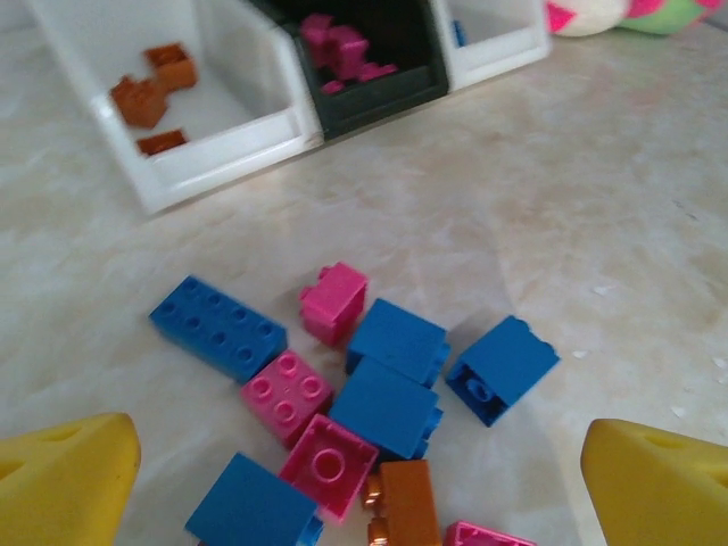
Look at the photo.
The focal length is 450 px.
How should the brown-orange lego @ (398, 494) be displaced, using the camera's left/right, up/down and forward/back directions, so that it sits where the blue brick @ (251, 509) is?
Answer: 55 mm left, 2 mm down and 7 mm back
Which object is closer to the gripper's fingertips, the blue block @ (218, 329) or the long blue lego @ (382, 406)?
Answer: The long blue lego
